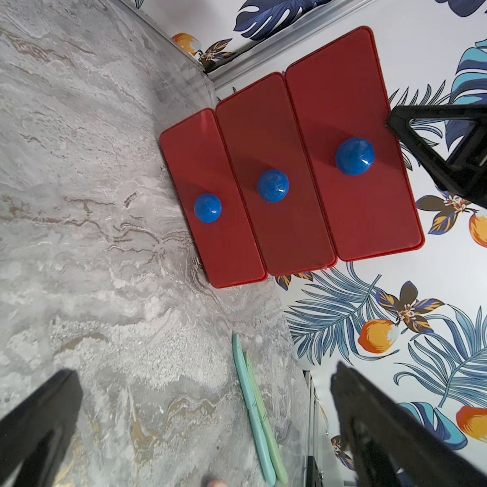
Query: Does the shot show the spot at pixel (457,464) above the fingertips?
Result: No.
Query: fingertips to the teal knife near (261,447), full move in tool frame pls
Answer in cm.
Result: It's 6.6 centimeters to the right, 28.8 centimeters down and 12.5 centimeters forward.
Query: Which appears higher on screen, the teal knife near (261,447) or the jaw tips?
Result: The jaw tips are higher in the shot.
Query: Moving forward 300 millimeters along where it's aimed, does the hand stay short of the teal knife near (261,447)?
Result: No
